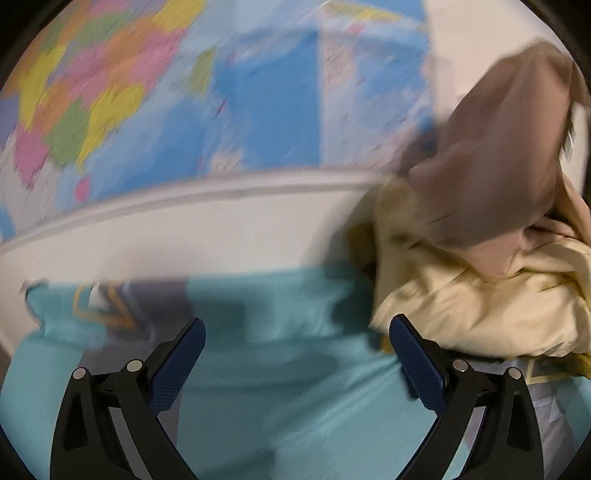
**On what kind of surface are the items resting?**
What appears to be a bed

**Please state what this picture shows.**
The picture shows a pile of crumpled fabric on a covered surface, with a colourful map on the wall behind it and two dark gripper fingers in the foreground.

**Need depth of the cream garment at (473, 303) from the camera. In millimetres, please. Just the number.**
145

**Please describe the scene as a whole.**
A heap of pinkish-brown and cream fabric lies to the right on a teal and grey cover. A colourful map is displayed on the pale wall behind it. Two black gripper fingers with dark blue pads extend into view from the bottom.

